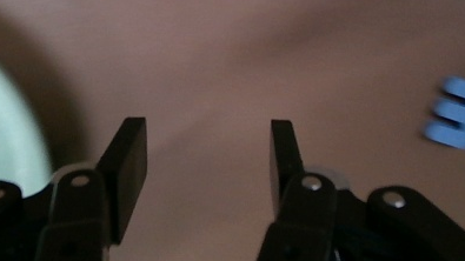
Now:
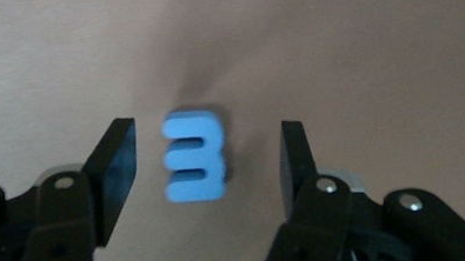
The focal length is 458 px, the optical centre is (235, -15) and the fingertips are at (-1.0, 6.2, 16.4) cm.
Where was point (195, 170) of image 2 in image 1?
[457, 123]
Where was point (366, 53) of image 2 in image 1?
out of view
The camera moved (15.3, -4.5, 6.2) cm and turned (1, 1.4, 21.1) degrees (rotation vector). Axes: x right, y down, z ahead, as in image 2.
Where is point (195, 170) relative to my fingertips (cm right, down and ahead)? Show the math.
In image 1: (457, 123)
Lens distortion: small
With the camera's turn undone = (457, 123) rotated by (-1, -1.4, -21.1) degrees = (480, 43)
Shift in x = 480 - 195 = 285 px
Pixels from centre = 480 - 235 = 245 px
Depth = (focal length * move right - pixels from centre * move ahead) / shift = (458 * 15.3 - 245 * 6.2) / 285 = (7007.4 - 1519) / 285 = 5488.4 / 285 = 19.3 cm
Right of the camera = (x - centre x) * depth / focal length = (195 - 235) * 19.3 / 458 = -1.7 cm
Down from the camera = (y - centre y) * depth / focal length = (170 - (-15)) * 19.3 / 458 = 7.8 cm
Offset = (right, down, depth) - fingertips = (-1.7, 7.8, 19.3) - (-1.0, 6.2, 16.4) = (-0.7, 1.6, 2.9) cm
Is that point where the fingertips would close? no
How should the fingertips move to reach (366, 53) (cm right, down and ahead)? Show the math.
In image 1: out of view, so can't triangulate
Estimated depth ≈ 19.4 cm
Right of the camera = (x - centre x) * depth / focal length = (366 - 235) * 19.4 / 458 = 5.5 cm
Down from the camera = (y - centre y) * depth / focal length = (53 - (-15)) * 19.4 / 458 = 2.9 cm
Offset = (right, down, depth) - fingertips = (5.5, 2.9, 19.4) - (-1.0, 6.2, 16.4) = (6.5, -3.3, 3.0) cm
Is that point where the fingertips would close? no
